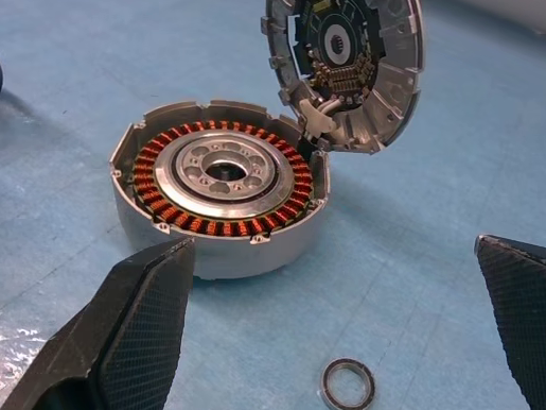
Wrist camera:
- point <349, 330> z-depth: 19 cm
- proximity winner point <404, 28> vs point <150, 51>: Point <404, 28>
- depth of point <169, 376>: 8 cm
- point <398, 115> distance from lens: 16 cm
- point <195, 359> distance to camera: 17 cm
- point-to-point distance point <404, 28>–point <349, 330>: 13 cm
